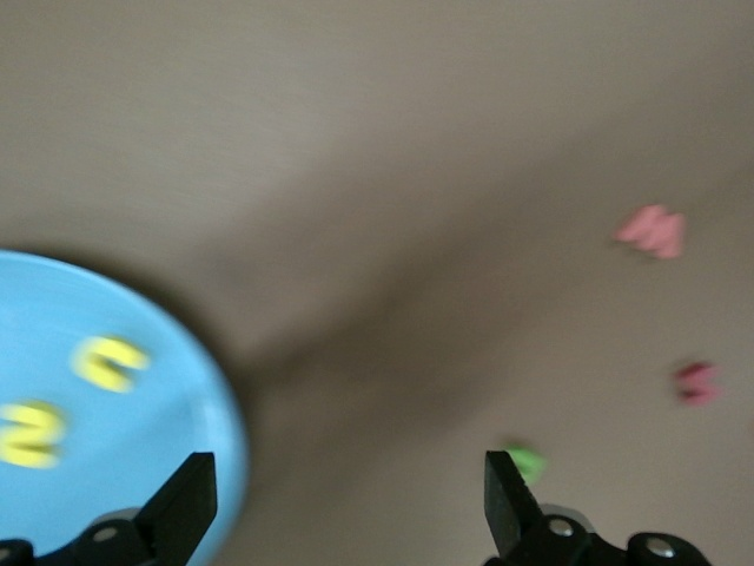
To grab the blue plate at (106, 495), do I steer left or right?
left
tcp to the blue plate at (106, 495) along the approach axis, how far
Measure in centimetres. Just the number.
7
